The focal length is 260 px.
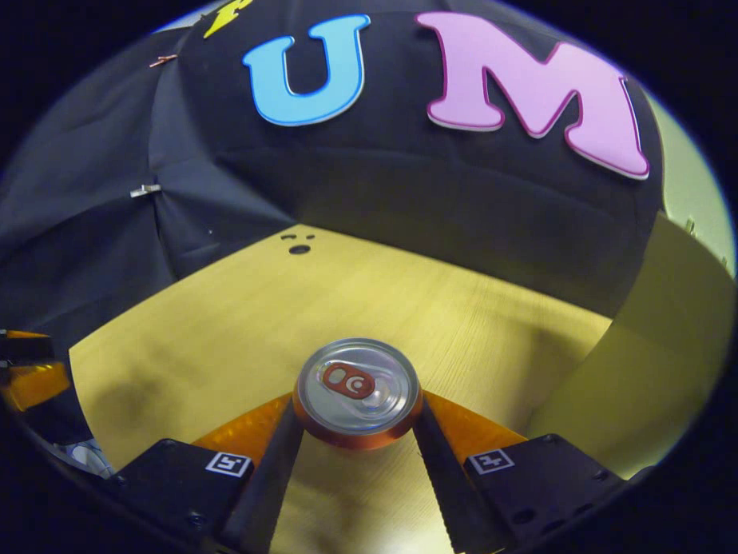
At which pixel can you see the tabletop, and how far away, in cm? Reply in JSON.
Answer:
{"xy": [227, 312], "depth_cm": 40.5}

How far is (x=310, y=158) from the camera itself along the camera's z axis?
1.622 feet

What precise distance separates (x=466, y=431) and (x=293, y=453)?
8.0 cm

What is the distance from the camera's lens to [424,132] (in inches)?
13.92

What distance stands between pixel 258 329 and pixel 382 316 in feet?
0.665

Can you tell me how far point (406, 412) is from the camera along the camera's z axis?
9.0 centimetres

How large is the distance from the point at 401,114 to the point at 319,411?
45.5cm

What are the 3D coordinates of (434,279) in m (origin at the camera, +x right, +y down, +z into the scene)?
(0.133, 0.005, 0.506)

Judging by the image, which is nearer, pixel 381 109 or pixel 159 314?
pixel 381 109

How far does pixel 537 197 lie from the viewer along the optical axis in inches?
13.12

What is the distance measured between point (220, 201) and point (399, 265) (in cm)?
58.0

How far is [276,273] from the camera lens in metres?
0.521

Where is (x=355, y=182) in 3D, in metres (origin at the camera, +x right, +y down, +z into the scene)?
(-0.027, -0.226, 0.509)

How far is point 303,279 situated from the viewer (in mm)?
504

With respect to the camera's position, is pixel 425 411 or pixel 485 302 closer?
pixel 425 411

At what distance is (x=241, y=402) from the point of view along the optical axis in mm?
254

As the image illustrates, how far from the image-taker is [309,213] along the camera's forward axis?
651mm

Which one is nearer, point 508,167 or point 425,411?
point 425,411

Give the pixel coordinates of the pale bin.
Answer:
(651, 368)
